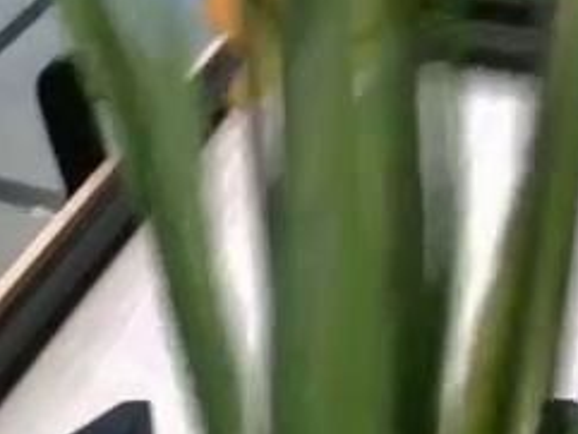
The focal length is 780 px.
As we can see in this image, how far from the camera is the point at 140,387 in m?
0.308

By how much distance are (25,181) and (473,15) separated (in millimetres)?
1326

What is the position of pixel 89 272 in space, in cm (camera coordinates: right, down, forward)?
(-9.1, 2.6, 35.2)

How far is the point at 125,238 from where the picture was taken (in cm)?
37.0

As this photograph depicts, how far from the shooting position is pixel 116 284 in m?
0.351

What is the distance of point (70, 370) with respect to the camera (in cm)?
31.7

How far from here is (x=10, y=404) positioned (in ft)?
1.000

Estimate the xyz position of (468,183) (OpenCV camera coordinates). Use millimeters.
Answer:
(88, -16, 388)

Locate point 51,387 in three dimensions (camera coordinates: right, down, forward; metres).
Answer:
(-0.097, 0.070, 0.310)

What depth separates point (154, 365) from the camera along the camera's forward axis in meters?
0.315

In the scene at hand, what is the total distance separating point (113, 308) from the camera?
1.117 ft

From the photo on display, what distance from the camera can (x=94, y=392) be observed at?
1.010 ft

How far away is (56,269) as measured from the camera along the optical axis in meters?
0.342
